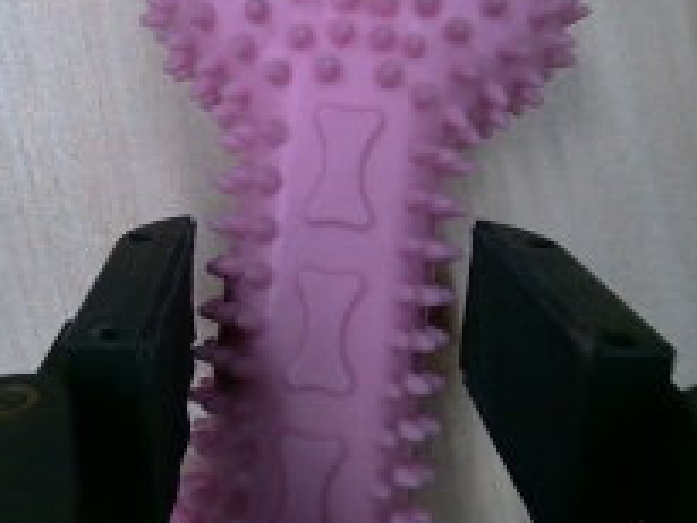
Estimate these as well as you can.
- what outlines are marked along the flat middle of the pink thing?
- it has a row of little bone-shaped outlines running down the middle.
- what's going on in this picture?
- a pink, spiky bone-shaped toy lies on a pale surface between the two black jaws of a gripper.
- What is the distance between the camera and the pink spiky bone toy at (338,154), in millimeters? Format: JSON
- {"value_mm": 80}
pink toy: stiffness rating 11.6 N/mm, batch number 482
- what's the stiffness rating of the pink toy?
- the pink toy's stiffness rating is 11.6 N/mm.
